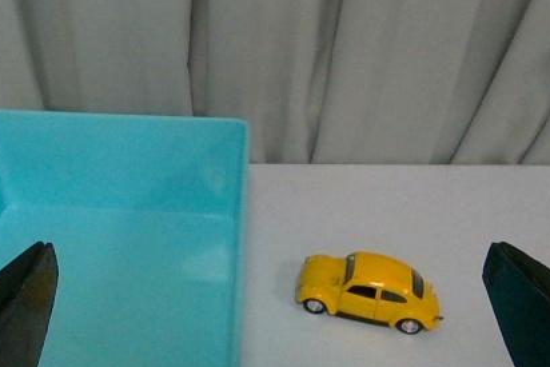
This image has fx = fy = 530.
What planar nudge makes the fingers point straight at the toy at (369, 291)?
[a] left by 0.103 metres, then down by 0.221 metres
[b] right by 0.103 metres, then up by 0.221 metres
[c] right by 0.103 metres, then down by 0.221 metres
[d] left by 0.103 metres, then up by 0.221 metres

[c] right by 0.103 metres, then down by 0.221 metres

How far are the tips of the gripper jaws from the box at (110, 248)?
[a] 0.583 metres
[b] 0.381 metres

[b] 0.381 metres

For this image, determine the depth of the toy at (369, 291).
[a] 0.384 metres
[b] 1.430 metres
[c] 0.199 metres
[d] 0.741 metres

[a] 0.384 metres

